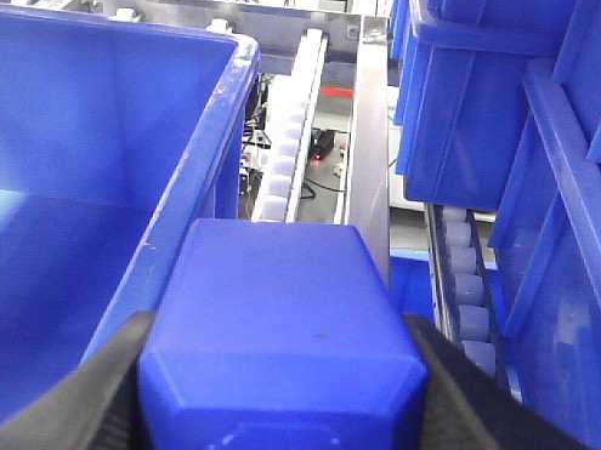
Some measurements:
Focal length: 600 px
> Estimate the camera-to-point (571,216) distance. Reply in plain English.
Measured from the camera, point (571,216) is 324 mm away.
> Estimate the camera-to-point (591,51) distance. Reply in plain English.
From the lens, point (591,51) is about 382 mm away.
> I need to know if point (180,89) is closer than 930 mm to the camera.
Yes
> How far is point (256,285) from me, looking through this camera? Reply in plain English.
The z-distance from the camera to point (256,285) is 117 mm.
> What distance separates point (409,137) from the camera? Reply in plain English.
The estimated depth of point (409,137) from the camera is 556 mm.
